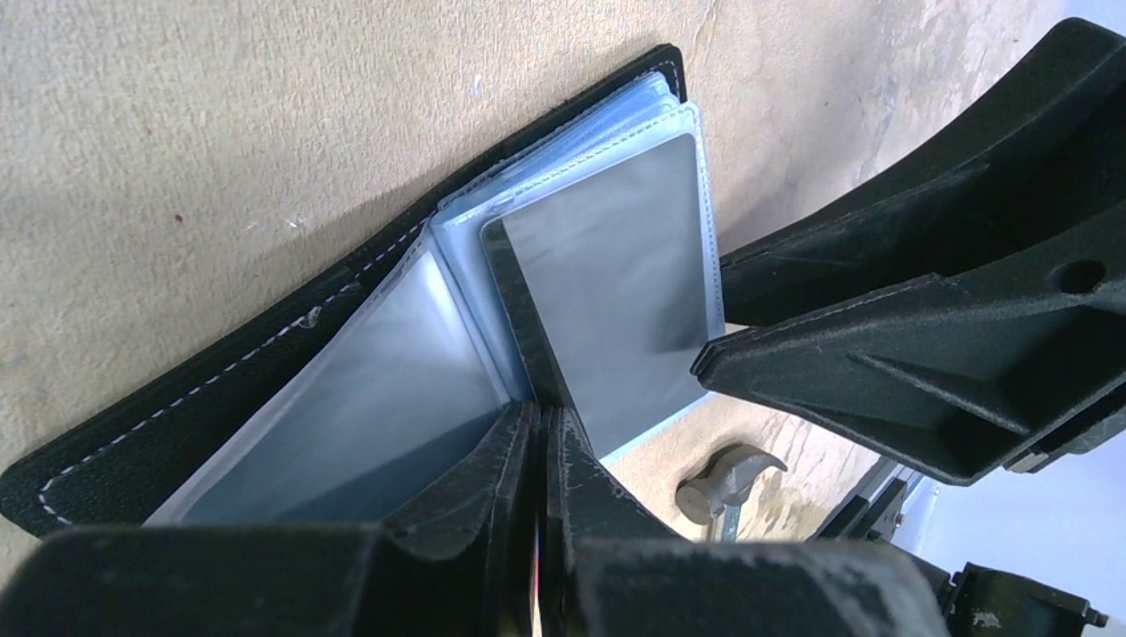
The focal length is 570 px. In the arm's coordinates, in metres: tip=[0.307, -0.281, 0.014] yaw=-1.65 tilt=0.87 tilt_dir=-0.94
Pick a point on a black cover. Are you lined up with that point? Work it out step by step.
Black cover: pixel (104, 474)
Spot straight below the gripper: (524, 407)
Gap right in the image ≈ -0.087 m
Gap up in the image ≈ 0.018 m (as if seen from straight overhead; perspective puts the point's pixel below the landing spot)
Image right, in the arm's axes = (cos(yaw), sin(yaw)) = (cos(-1.65), sin(-1.65)) = (-0.079, -0.997)
Image up, in the arm's axes = (-sin(yaw), cos(yaw)) = (0.997, -0.079)
Move = gap right × image right + gap up × image up = -0.087 × (-0.079, -0.997) + 0.018 × (0.997, -0.079) = (0.025, 0.085) m
New position = tip + move = (0.307, -0.281) + (0.025, 0.085) = (0.332, -0.196) m
Distance to move = √(0.025² + 0.085²) = 0.089 m
Lined up (within 0.02 m)? 0.089 ≥ 0.02, so no
